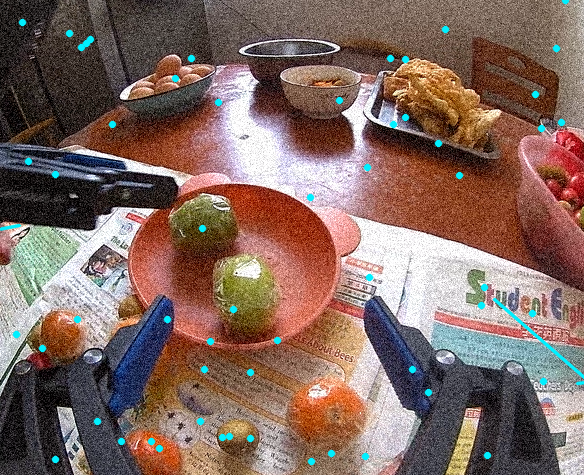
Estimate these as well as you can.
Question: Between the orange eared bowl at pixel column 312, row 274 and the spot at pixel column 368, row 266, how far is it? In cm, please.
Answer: 4.6

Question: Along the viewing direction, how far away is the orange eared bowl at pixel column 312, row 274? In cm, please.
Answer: 18.8

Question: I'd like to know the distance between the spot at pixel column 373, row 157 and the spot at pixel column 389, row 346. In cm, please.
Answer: 25.3

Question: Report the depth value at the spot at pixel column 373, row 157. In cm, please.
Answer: 30.0

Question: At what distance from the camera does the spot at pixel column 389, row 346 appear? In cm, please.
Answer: 9.0

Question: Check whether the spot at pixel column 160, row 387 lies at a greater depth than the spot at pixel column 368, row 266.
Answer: no

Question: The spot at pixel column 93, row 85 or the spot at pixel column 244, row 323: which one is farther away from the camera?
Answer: spot at pixel column 93, row 85

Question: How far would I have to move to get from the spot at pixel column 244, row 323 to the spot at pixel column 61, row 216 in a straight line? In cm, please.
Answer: 10.6

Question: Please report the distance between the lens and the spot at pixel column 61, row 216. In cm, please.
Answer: 7.6

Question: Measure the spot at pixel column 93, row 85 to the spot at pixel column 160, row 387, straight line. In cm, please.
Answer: 94.5

